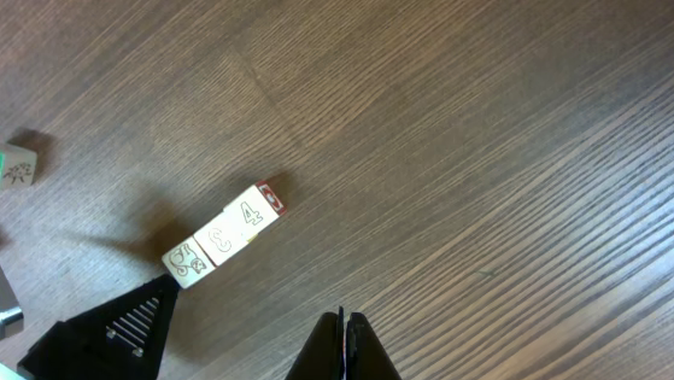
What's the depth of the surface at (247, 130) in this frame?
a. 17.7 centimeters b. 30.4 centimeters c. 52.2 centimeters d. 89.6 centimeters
b
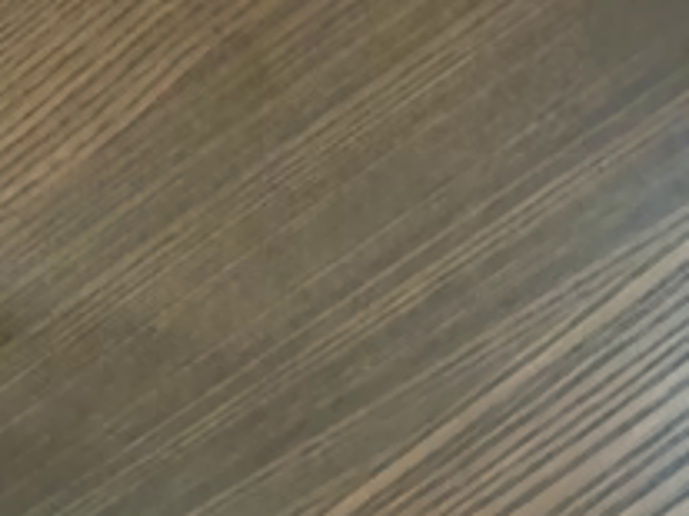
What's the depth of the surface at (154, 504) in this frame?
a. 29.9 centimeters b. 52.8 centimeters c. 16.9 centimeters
a
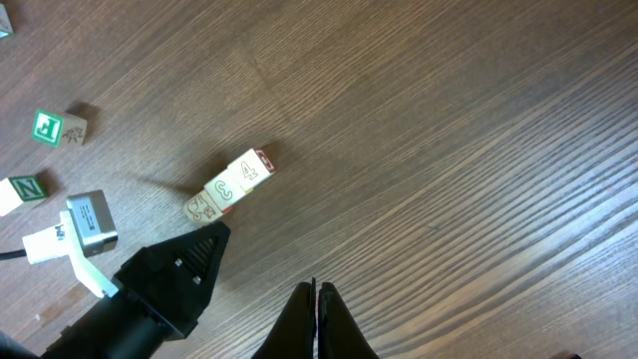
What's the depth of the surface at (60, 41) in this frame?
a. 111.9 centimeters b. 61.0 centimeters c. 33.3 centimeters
c
